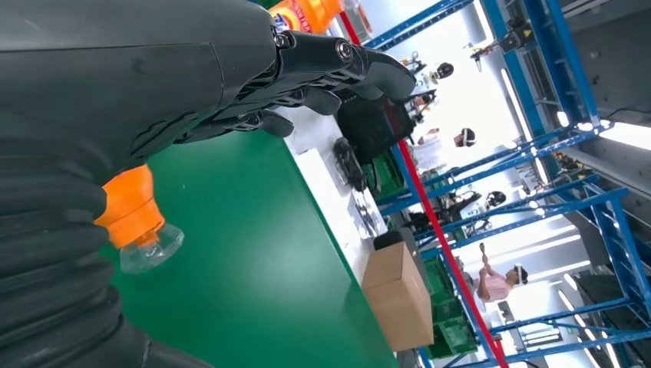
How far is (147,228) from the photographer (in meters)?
0.29
